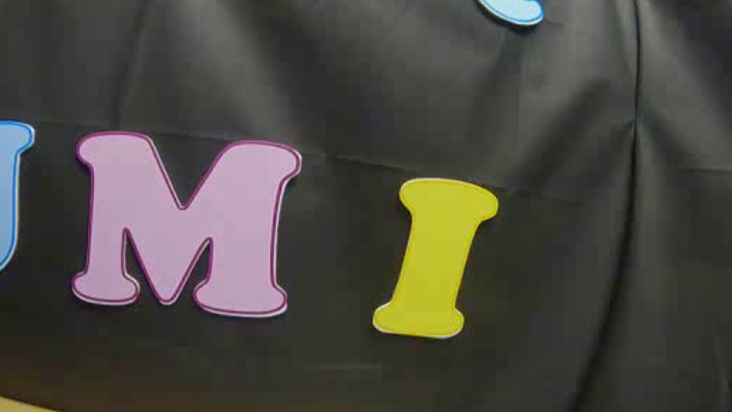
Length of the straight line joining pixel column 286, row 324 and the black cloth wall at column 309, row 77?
47.5 centimetres
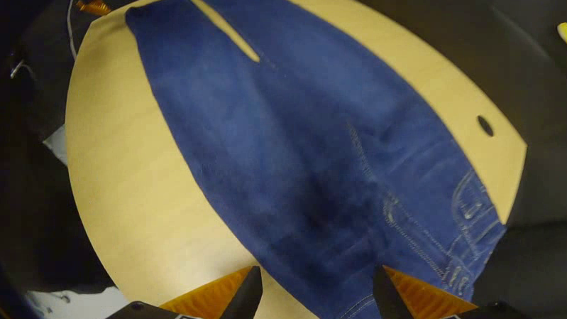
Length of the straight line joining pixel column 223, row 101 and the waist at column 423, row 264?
30.4 centimetres
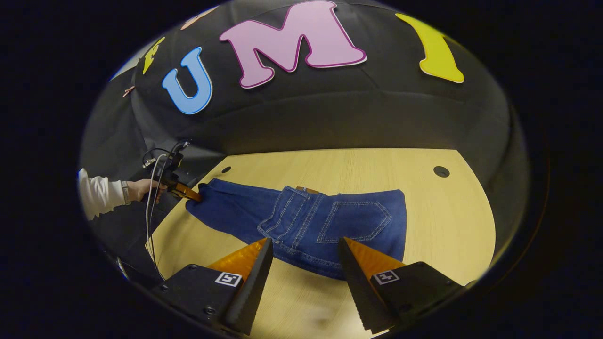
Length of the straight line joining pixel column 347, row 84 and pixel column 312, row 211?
36.1 centimetres
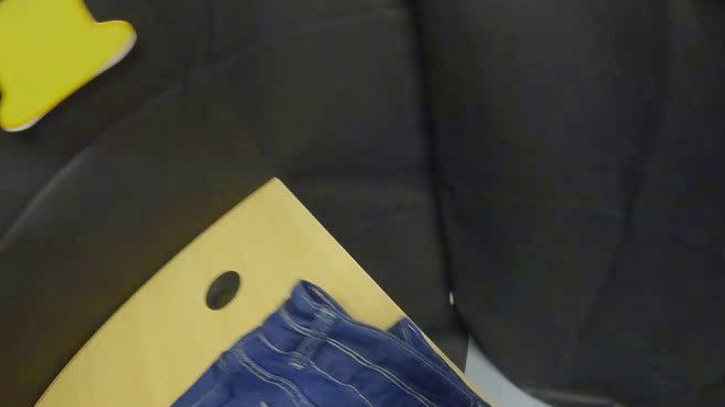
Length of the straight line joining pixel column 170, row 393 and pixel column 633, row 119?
55.3 centimetres
